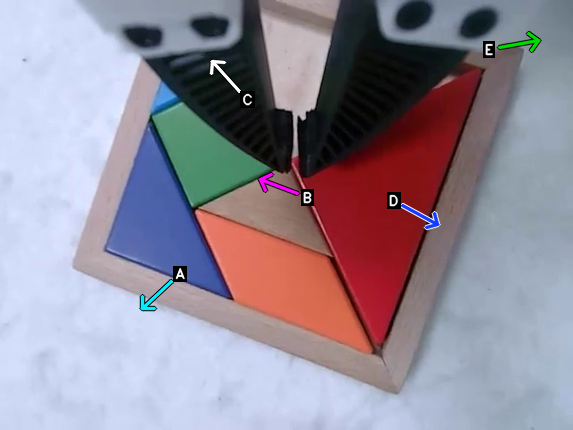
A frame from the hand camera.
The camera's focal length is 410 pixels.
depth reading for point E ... 13.9 centimetres
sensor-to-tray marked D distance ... 13.4 centimetres
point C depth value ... 8.4 centimetres
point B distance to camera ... 13.6 centimetres
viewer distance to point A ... 14.7 centimetres
